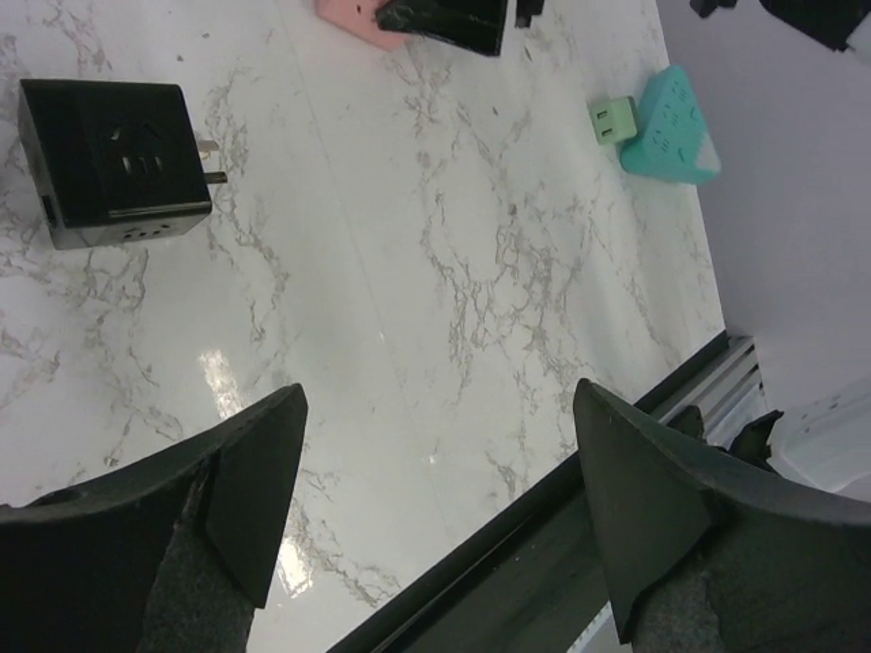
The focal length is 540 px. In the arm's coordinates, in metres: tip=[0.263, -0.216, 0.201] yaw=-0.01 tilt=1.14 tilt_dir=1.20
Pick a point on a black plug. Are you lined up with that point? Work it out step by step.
Black plug: pixel (110, 146)
Spot straight below the gripper: (234, 399)
Error right in the image ~ -0.074 m
Error up in the image ~ 0.103 m
Image right, in the arm's axes = (cos(yaw), sin(yaw)) = (cos(-0.01), sin(-0.01)) = (1.000, -0.010)
Image up, in the arm's axes = (-sin(yaw), cos(yaw)) = (0.010, 1.000)
Move = error right * image right + error up * image up = -0.074 * (1.000, -0.010) + 0.103 * (0.010, 1.000) = (-0.073, 0.104) m
Goal = tip + move = (0.263, -0.216) + (-0.073, 0.104) = (0.190, -0.112) m
Distance to move = sqrt((-0.073)**2 + 0.104**2) = 0.127 m
Lined up (within 0.02 m)? 0.127 >= 0.02, so no
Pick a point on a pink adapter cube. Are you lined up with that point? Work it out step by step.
Pink adapter cube: pixel (355, 21)
Spot straight below the gripper: (234, 399)
Error right in the image ~ 0.058 m
Error up in the image ~ 0.250 m
Image right, in the arm's axes = (cos(yaw), sin(yaw)) = (cos(-0.01), sin(-0.01)) = (1.000, -0.010)
Image up, in the arm's axes = (-sin(yaw), cos(yaw)) = (0.010, 1.000)
Move = error right * image right + error up * image up = 0.058 * (1.000, -0.010) + 0.250 * (0.010, 1.000) = (0.061, 0.249) m
Goal = tip + move = (0.263, -0.216) + (0.061, 0.249) = (0.324, 0.033) m
Distance to move = sqrt(0.061**2 + 0.249**2) = 0.256 m
Lined up (within 0.02 m)? 0.256 >= 0.02, so no
